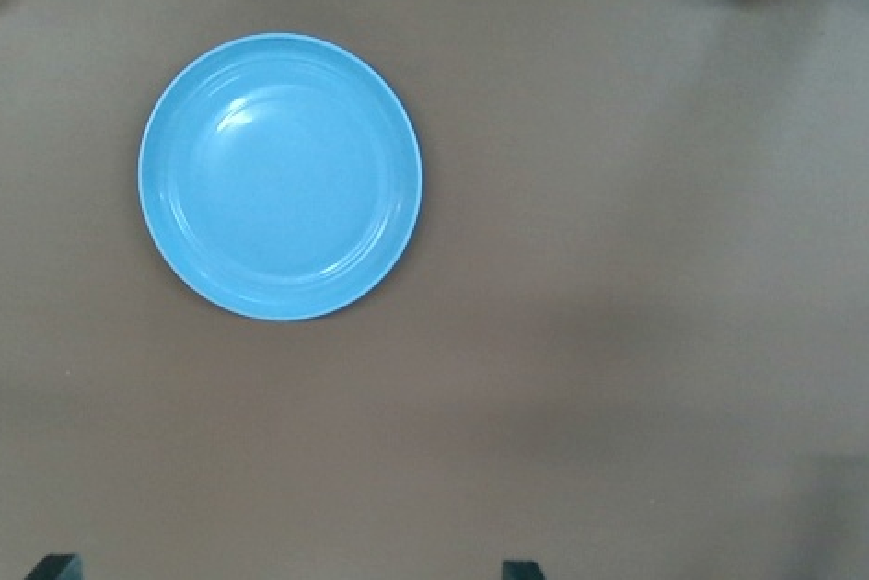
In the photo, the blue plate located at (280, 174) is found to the left of the gripper.
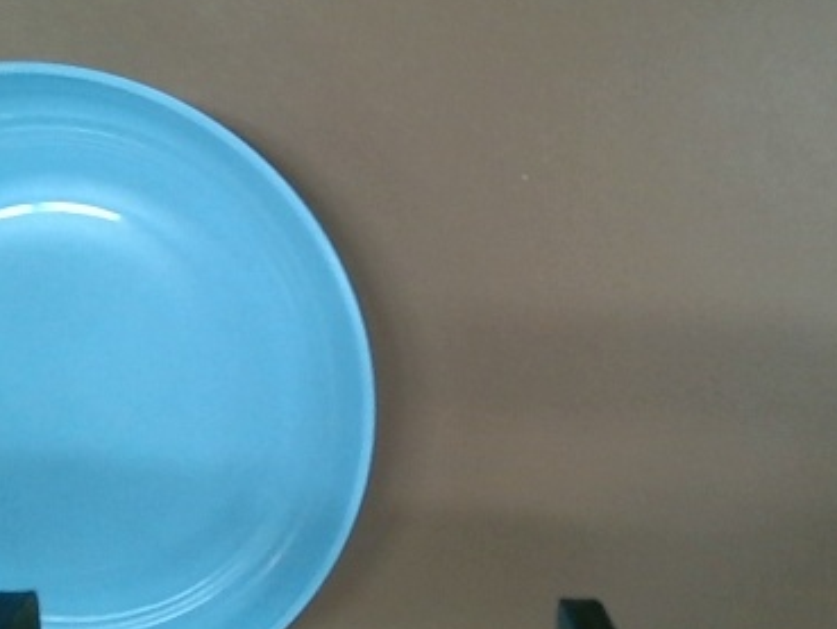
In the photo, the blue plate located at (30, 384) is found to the left of the gripper.
